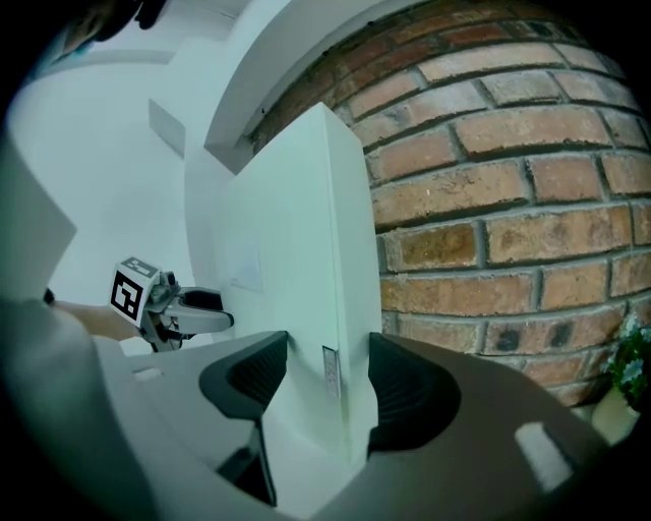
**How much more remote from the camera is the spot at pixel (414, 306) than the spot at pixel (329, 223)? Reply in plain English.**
Approximately 0.107 metres.

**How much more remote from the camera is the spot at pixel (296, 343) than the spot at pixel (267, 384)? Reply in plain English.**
Approximately 0.027 metres.

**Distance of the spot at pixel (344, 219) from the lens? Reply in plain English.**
I'd estimate 0.079 metres.

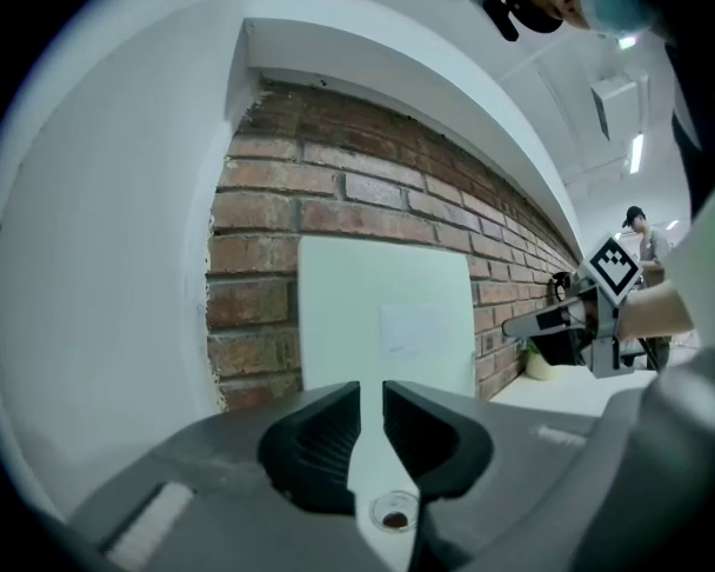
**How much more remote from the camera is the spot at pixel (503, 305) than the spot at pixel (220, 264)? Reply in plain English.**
Approximately 0.203 metres.

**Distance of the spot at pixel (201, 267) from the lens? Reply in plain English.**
I'd estimate 0.171 metres.

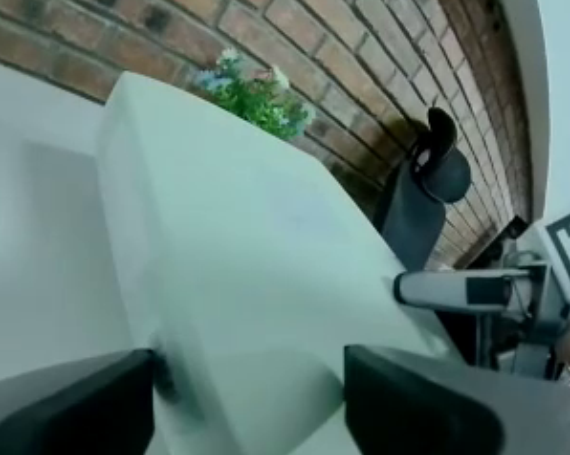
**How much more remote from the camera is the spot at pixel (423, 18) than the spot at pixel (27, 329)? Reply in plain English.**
Approximately 0.360 metres.

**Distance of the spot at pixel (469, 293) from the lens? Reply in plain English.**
I'd estimate 0.192 metres.

